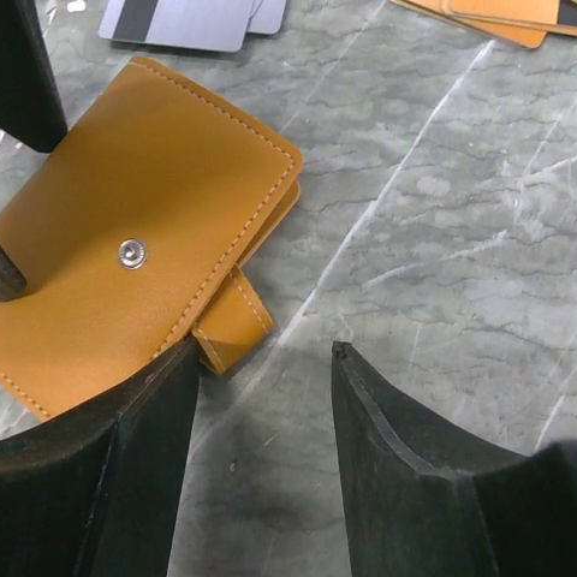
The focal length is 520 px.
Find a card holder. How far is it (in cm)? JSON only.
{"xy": [164, 180], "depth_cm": 15.1}
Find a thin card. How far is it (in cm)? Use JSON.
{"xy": [202, 24], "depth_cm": 18.6}
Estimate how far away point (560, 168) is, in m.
0.16
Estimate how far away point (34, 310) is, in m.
0.15
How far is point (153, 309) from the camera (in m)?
0.14
